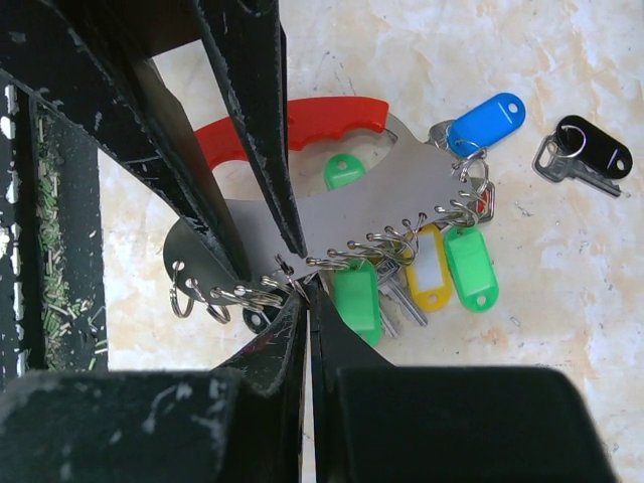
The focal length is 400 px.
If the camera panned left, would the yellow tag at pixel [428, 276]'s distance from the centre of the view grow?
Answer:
yes
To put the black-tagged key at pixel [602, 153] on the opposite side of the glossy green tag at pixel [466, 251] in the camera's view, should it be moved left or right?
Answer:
left
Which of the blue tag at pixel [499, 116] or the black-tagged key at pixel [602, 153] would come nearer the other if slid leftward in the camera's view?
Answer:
the black-tagged key
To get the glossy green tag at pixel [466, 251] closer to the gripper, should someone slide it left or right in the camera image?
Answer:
left
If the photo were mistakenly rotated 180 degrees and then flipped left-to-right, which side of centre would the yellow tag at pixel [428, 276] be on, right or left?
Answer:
right
